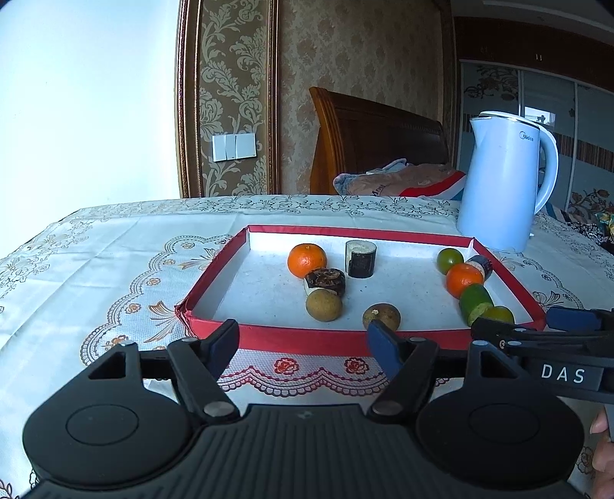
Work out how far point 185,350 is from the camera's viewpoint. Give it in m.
~0.087 m

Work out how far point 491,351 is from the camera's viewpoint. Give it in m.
~0.078 m

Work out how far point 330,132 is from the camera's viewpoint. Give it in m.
~1.163 m

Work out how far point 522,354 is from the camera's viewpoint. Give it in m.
~0.107 m

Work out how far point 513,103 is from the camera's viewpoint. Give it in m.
~2.414 m

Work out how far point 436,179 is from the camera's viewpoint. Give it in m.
~1.469 m

